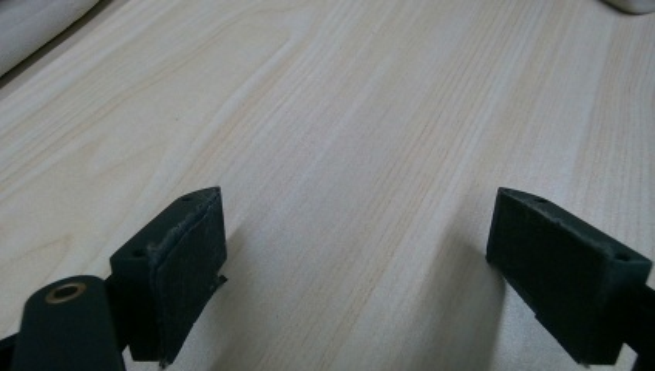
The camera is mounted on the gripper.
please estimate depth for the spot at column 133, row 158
12.1 centimetres
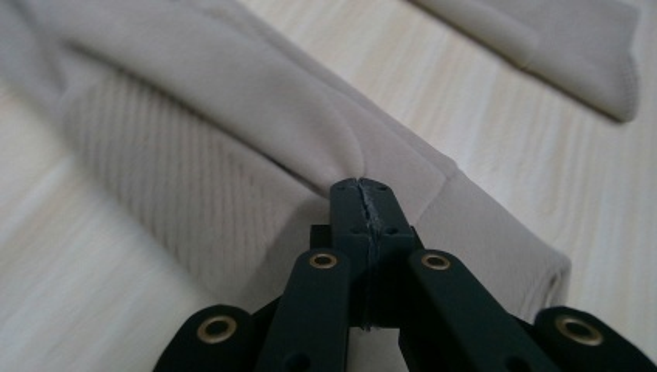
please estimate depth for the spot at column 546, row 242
12.8 centimetres
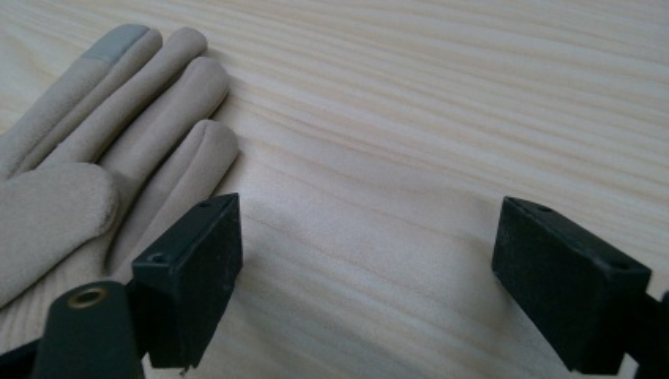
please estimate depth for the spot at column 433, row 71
14.4 centimetres
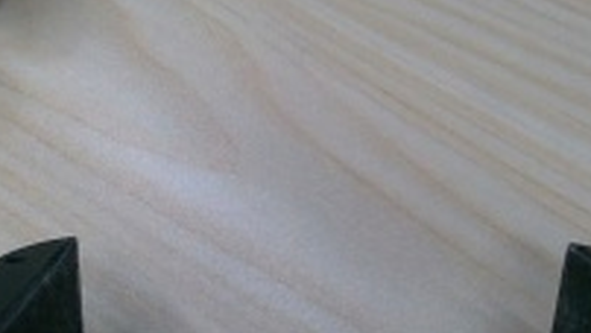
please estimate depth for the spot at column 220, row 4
15.0 centimetres
